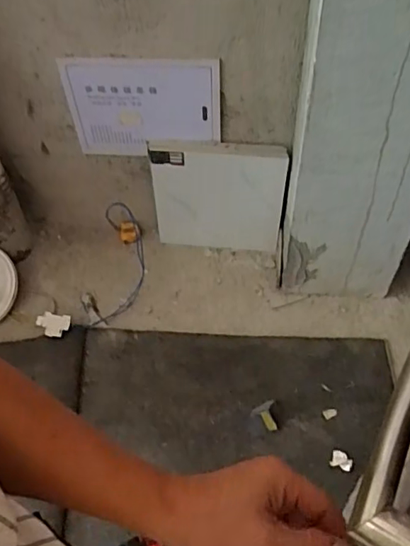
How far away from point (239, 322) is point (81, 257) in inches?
22.81

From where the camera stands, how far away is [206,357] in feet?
5.00

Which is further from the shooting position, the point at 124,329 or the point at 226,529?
the point at 124,329

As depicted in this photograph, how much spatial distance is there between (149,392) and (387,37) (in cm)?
107.0

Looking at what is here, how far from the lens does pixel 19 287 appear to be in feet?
5.23

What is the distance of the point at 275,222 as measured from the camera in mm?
1599

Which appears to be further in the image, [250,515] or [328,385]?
[328,385]

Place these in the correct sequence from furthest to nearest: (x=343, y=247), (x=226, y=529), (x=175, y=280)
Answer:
(x=175, y=280) → (x=343, y=247) → (x=226, y=529)

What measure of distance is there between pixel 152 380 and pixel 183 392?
0.311 ft

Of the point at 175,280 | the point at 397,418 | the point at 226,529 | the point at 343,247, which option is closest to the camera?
the point at 397,418

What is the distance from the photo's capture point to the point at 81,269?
1675 millimetres

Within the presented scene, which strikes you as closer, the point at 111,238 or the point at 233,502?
the point at 233,502

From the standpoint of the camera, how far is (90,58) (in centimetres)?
124.7

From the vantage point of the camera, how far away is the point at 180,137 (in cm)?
146.9

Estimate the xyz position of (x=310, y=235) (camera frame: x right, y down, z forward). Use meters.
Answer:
(0.290, -0.102, 1.400)

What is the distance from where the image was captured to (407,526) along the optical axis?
0.23 m

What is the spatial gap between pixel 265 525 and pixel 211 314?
1.23m

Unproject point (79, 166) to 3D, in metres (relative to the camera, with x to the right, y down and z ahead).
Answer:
(-0.396, -0.337, 1.604)

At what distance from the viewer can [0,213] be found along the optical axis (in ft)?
5.06

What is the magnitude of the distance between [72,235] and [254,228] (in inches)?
25.56

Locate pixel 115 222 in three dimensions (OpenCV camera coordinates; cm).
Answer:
(-29.8, -16.9, 169.9)

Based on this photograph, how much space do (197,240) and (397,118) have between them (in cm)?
77.2

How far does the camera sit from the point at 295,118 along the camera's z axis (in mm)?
1429
